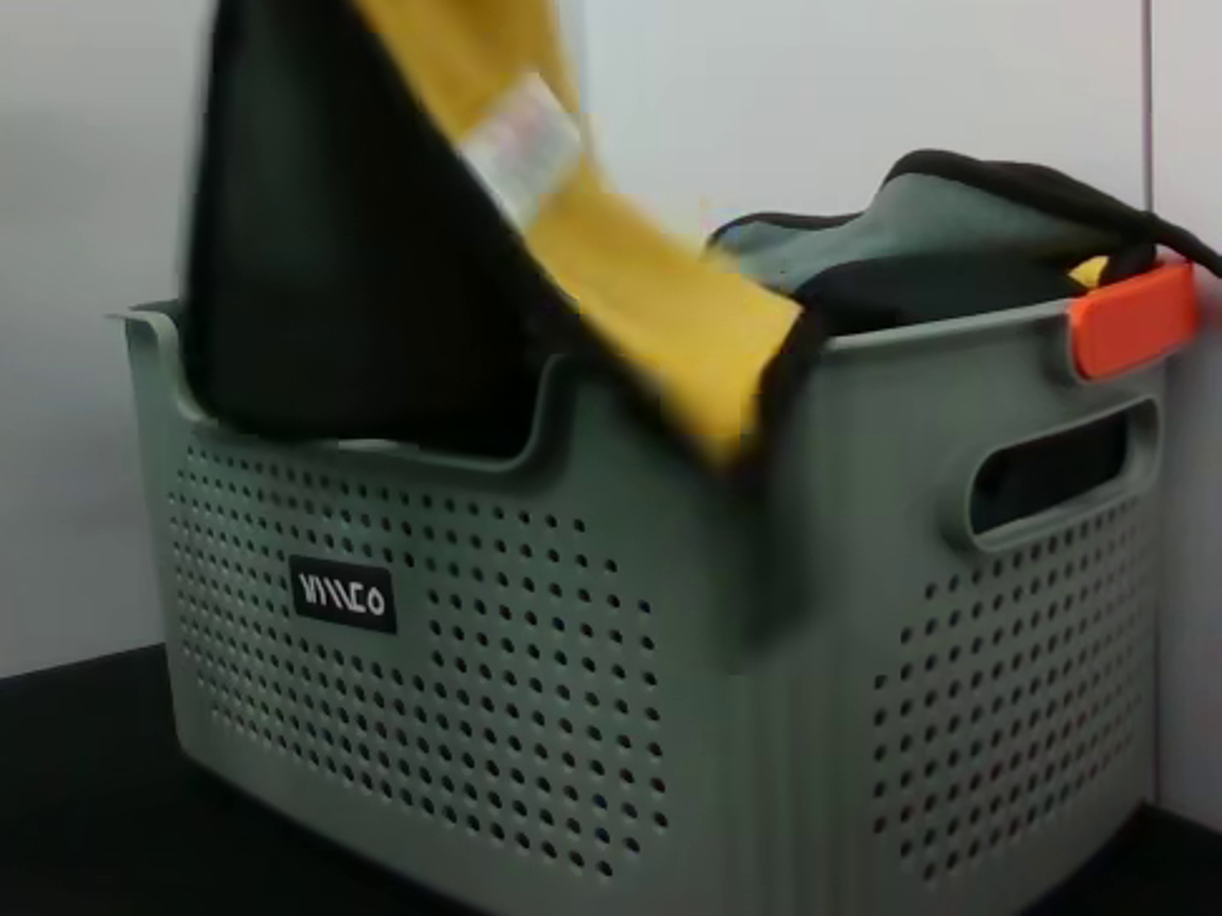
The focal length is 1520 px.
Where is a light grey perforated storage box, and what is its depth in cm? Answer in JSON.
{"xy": [651, 696], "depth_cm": 42.8}
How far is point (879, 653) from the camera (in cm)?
41.4
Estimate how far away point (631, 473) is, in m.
0.42
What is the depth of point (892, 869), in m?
0.43
